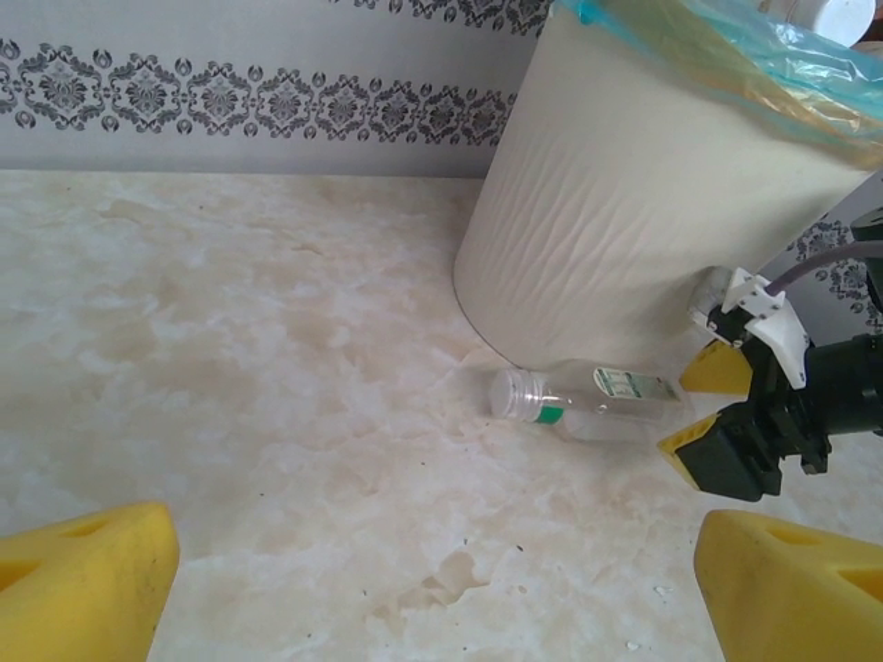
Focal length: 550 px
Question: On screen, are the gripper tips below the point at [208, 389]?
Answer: yes

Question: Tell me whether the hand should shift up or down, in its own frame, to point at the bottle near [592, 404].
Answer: down

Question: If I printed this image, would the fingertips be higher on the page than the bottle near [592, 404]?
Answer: no

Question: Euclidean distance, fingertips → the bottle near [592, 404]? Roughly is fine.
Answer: 14 inches

